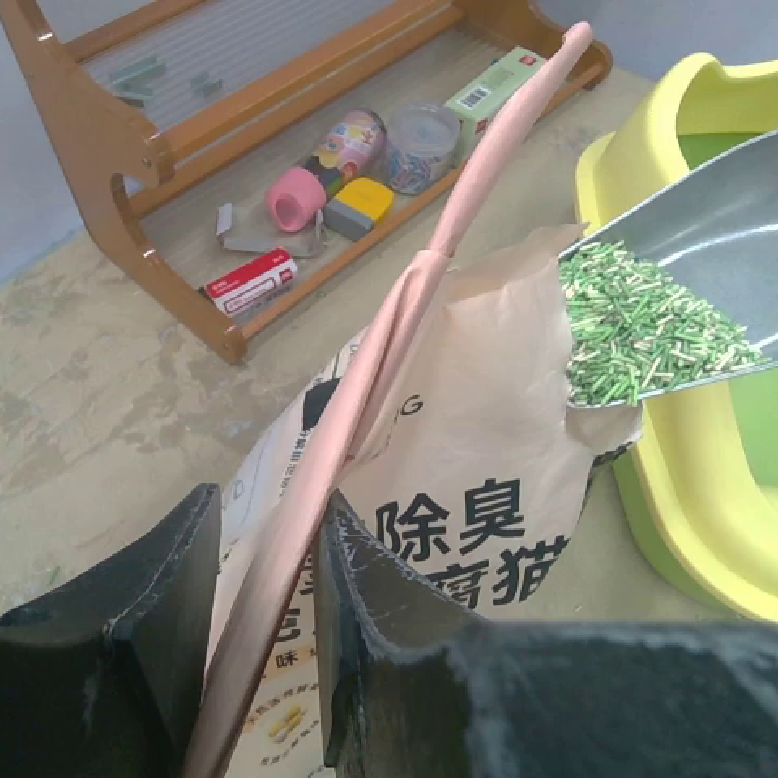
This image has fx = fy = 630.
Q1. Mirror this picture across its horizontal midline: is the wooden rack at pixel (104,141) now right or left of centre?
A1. left

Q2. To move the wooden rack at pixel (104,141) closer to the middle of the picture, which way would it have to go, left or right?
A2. right

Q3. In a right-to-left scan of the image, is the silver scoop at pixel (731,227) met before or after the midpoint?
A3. before

